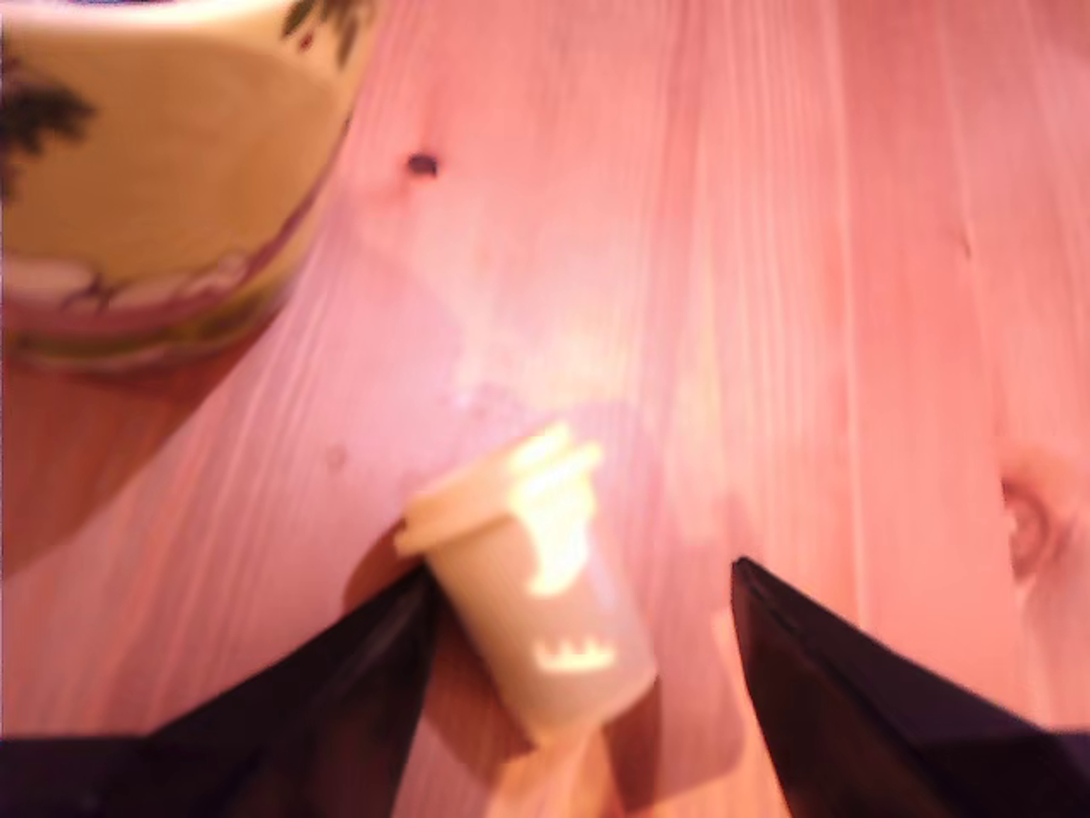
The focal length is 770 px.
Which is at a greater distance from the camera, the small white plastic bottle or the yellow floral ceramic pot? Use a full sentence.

As for the small white plastic bottle and the yellow floral ceramic pot, the farther away is the small white plastic bottle.

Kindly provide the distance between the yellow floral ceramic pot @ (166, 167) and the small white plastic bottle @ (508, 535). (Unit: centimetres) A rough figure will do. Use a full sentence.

The Euclidean distance from the yellow floral ceramic pot @ (166, 167) to the small white plastic bottle @ (508, 535) measures 6cm.

